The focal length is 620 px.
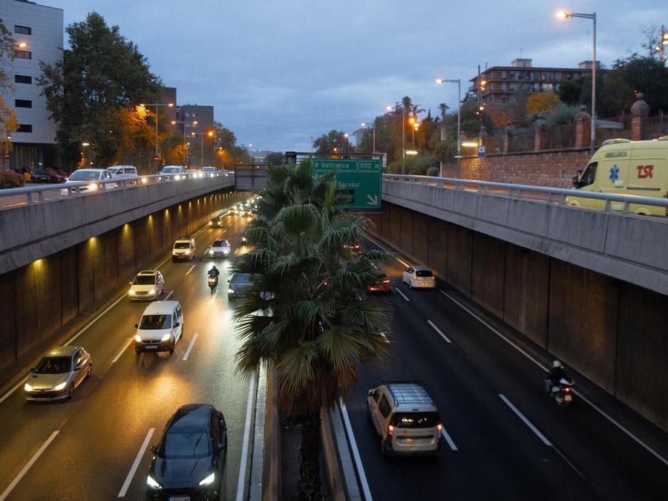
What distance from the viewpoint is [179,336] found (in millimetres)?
24797

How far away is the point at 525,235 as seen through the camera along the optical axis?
796 inches

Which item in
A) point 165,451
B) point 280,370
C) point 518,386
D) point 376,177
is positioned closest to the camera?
point 280,370

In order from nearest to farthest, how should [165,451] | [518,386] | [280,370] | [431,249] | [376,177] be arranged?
[280,370], [165,451], [518,386], [376,177], [431,249]

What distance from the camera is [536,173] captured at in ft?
132

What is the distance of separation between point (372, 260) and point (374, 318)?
1064 mm

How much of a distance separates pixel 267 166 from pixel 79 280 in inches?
652

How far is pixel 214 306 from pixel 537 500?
21.1 m

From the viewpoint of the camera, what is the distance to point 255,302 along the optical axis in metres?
11.5

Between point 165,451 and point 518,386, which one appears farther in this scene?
point 518,386

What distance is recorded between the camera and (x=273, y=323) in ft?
37.5

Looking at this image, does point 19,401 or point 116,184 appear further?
point 116,184

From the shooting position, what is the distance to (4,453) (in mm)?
14783

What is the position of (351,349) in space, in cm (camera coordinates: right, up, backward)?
(28, -162, -1024)

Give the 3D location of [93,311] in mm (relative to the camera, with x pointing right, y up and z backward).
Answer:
(-11404, -2882, -29115)

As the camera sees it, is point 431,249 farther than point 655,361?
Yes

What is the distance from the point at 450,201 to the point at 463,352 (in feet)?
23.8

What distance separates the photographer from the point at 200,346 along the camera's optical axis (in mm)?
24301

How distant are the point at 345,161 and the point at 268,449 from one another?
1604 centimetres

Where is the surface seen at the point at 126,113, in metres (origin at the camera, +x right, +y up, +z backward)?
(-21.75, 14.39, -64.59)

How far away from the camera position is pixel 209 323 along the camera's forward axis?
91.9ft

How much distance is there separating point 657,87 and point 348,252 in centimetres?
4636

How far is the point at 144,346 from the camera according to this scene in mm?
22454
